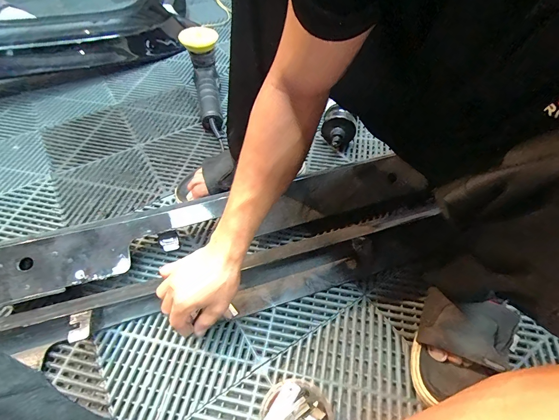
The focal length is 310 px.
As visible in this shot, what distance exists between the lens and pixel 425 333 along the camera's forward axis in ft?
1.43

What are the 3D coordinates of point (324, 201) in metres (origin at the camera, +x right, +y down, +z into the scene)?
(0.087, -0.016, 0.598)

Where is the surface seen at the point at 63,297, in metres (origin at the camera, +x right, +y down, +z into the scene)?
(-0.347, 0.140, 0.496)

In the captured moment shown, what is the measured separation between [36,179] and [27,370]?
58.6 centimetres

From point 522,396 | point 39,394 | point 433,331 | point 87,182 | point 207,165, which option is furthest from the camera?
point 87,182

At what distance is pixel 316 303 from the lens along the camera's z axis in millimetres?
509

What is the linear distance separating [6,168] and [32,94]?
10.70 inches

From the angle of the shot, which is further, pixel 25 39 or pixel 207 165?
pixel 25 39

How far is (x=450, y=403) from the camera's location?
9.15 inches

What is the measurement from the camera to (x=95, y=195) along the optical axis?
0.66 m

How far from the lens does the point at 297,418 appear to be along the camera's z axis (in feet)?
1.20

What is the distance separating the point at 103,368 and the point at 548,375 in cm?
51.6

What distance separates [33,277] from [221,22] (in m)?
1.06

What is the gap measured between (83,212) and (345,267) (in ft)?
1.76

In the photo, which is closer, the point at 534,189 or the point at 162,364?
the point at 534,189

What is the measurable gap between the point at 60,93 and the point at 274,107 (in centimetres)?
80.1

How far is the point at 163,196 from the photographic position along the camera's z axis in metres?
0.66

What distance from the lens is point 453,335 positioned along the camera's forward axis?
0.42m

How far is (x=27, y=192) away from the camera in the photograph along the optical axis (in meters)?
0.66

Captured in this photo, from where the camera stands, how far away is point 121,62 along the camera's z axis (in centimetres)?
92.2

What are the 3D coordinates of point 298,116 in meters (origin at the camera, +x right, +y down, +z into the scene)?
(0.023, -0.111, 0.365)

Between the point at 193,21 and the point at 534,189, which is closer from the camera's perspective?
the point at 534,189

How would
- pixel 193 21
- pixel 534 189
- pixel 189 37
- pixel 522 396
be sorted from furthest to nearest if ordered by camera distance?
pixel 193 21 > pixel 189 37 > pixel 522 396 > pixel 534 189
